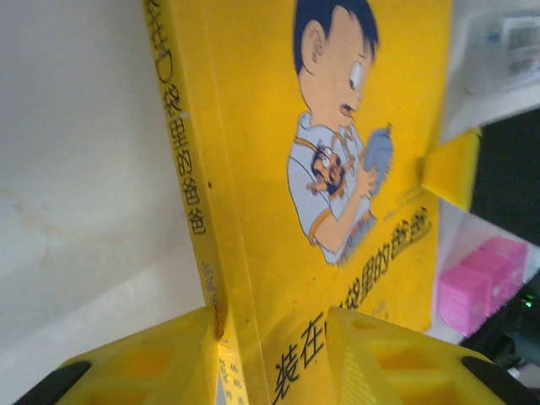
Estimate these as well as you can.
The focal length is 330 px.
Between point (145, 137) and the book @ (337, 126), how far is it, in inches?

2.5 in

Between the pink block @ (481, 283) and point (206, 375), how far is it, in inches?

8.4 in

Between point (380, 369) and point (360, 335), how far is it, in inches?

0.5 in

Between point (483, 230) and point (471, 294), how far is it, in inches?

2.2 in

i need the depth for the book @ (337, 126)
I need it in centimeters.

11.5 cm

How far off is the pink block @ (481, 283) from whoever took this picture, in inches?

8.7 in

